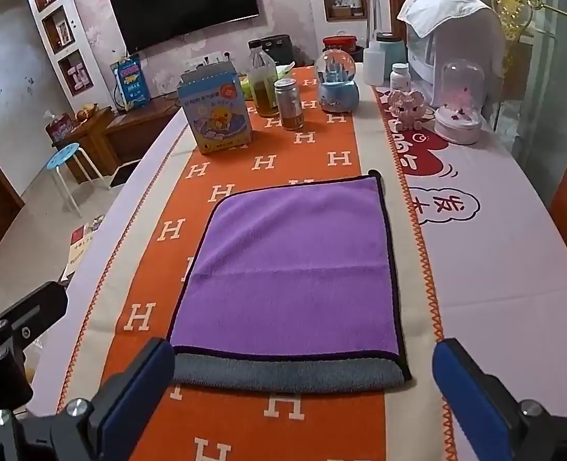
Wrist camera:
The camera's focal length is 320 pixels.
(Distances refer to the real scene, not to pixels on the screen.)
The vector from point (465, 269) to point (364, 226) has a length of 0.160 meters.
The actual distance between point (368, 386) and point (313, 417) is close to 0.068 meters.
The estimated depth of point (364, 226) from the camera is 0.454 meters.
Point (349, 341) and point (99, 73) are 2.916 meters apart.
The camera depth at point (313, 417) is 0.291 meters.
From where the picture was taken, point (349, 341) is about 0.340 meters away.
